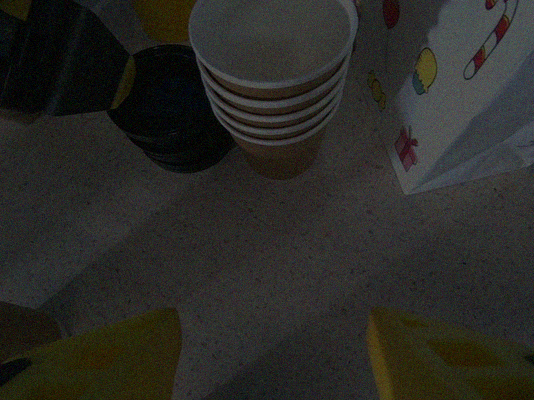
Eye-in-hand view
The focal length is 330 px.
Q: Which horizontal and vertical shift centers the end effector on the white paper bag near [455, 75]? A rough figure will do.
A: Right 10 centimeters / up 6 centimeters.
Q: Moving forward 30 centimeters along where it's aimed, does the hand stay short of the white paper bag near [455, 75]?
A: No.
